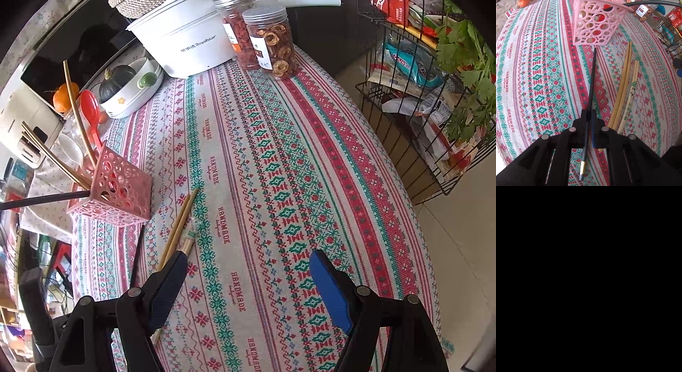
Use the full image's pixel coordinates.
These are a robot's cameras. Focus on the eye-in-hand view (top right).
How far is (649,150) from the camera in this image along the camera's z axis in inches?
1.72

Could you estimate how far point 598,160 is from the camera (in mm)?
116

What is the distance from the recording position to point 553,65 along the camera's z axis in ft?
0.426

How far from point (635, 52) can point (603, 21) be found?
0.123 meters

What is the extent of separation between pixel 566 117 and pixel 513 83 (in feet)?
0.362

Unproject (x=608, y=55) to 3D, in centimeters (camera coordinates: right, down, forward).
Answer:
(3.8, -7.2, 15.4)

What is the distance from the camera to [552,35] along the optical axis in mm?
138

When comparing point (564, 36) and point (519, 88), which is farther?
point (564, 36)

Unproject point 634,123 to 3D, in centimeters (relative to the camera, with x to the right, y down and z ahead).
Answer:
(8.4, 5.6, 14.1)

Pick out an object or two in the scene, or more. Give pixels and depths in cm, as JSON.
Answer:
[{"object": "cloth", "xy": [535, 71], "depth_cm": 12.2}, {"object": "black chopstick", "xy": [591, 80], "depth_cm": 13.6}, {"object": "pink basket", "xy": [596, 24], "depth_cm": 10.0}]

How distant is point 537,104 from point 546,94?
2.1 cm

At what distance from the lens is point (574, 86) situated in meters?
0.132

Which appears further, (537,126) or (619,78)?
(619,78)

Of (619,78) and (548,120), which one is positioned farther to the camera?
(619,78)

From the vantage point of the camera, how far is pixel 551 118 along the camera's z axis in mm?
116

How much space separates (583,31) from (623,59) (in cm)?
9.7

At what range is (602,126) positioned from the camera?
0.257 ft

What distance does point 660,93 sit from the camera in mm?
169
